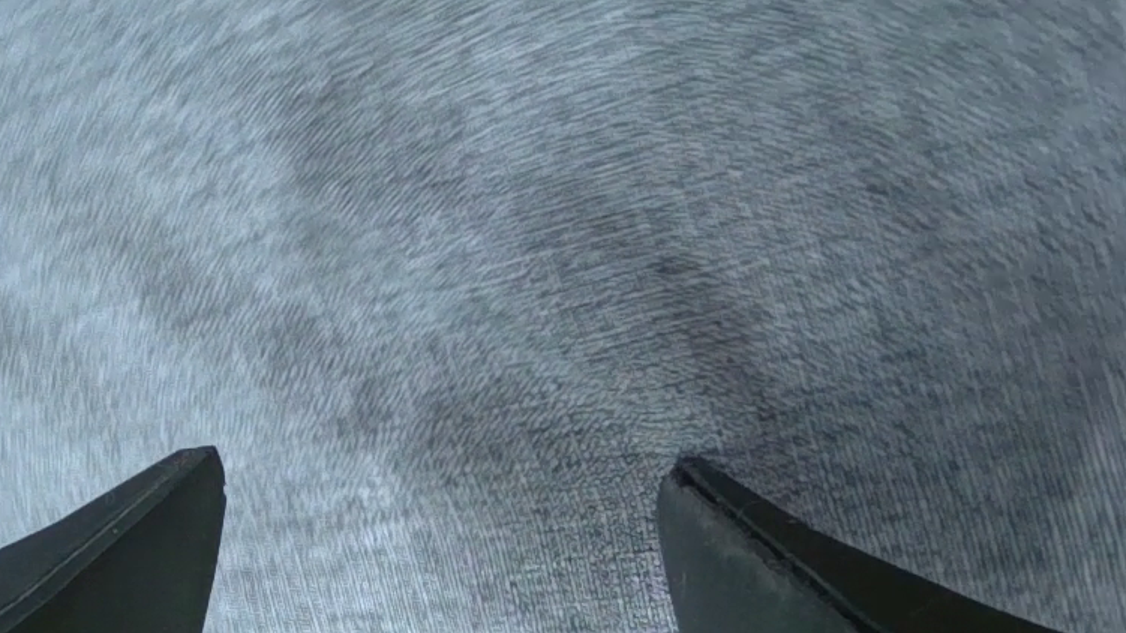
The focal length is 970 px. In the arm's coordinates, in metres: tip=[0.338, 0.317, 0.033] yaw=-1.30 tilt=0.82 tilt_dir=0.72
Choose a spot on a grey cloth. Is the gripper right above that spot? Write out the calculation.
Grey cloth: at (467, 168)
Spot straight below the gripper: (491, 451)
Gap right in the picture ≈ -0.003 m
Gap up in the picture ≈ 0.046 m
Picture right, in the arm's axes = (cos(yaw), sin(yaw)) = (cos(-1.30), sin(-1.30)) = (0.267, -0.964)
Picture up, in the arm's axes = (-sin(yaw), cos(yaw)) = (0.964, 0.267)
Move = gap right × picture right + gap up × picture up = -0.003 × (0.267, -0.964) + 0.046 × (0.964, 0.267) = (0.044, 0.015) m
Goal = tip + move = (0.338, 0.317) + (0.044, 0.015) = (0.382, 0.332) m
Length of the move = √(0.044² + 0.015²) = 0.046 m
Lined up (within 0.02 m)? 0.046 ≥ 0.02, so no
